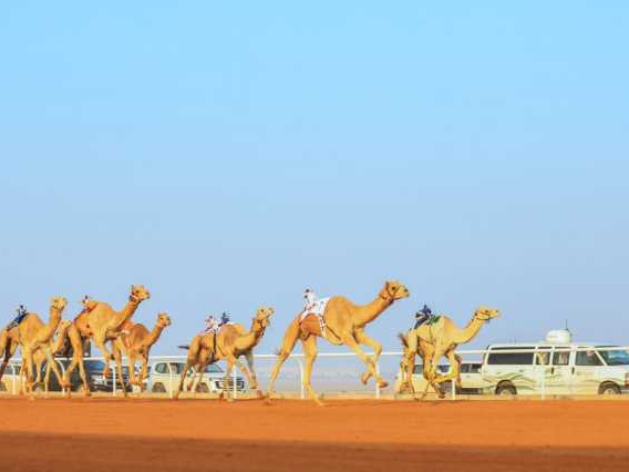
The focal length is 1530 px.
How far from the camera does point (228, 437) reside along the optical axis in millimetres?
18742

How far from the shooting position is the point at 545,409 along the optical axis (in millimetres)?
24108

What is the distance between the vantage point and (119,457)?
15.7 metres

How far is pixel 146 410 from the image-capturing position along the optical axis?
2668 cm

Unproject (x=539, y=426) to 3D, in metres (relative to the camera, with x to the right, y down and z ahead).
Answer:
(2.85, 2.40, 19.37)

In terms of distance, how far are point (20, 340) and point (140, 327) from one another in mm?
3646

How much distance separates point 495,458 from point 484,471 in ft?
4.40

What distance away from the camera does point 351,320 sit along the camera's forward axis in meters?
27.7

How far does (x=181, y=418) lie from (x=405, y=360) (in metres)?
10.9

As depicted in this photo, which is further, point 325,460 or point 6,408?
point 6,408

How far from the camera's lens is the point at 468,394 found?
36.1 m

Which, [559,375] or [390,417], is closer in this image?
[390,417]

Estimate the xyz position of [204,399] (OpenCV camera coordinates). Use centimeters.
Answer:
(-258, 383, 3586)

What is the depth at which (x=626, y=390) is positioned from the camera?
1327 inches

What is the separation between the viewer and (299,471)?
1362cm

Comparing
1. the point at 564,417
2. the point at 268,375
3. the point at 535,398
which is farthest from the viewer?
the point at 268,375

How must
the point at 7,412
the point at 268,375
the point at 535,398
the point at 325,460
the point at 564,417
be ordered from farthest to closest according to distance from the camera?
the point at 268,375, the point at 535,398, the point at 7,412, the point at 564,417, the point at 325,460

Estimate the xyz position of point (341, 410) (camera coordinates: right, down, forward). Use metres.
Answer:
(0.45, 2.92, 25.61)

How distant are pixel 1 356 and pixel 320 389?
11489 millimetres

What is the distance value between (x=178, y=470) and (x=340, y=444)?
3.17 m

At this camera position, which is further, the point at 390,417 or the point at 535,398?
the point at 535,398

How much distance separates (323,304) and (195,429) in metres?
7.89

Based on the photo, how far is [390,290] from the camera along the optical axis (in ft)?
91.5
